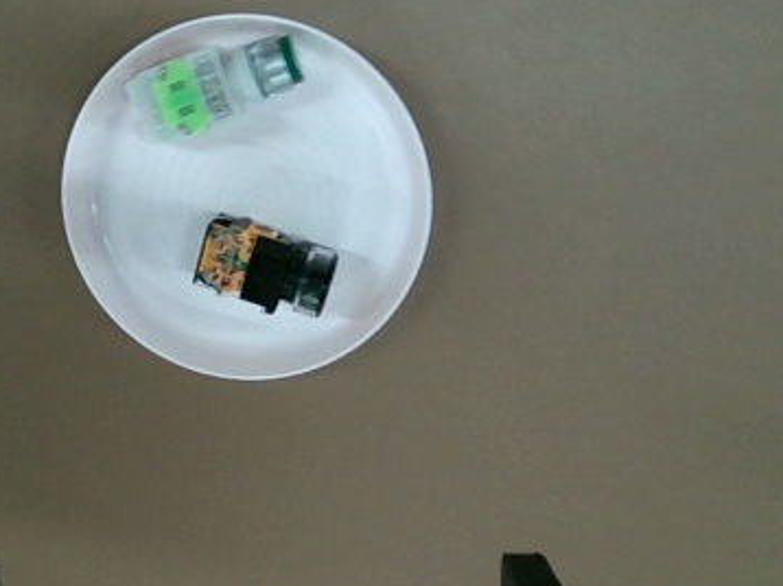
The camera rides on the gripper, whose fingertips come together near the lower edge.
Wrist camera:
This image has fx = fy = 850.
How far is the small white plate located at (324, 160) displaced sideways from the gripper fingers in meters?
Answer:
right 0.022
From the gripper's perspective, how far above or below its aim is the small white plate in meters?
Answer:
up 0.080
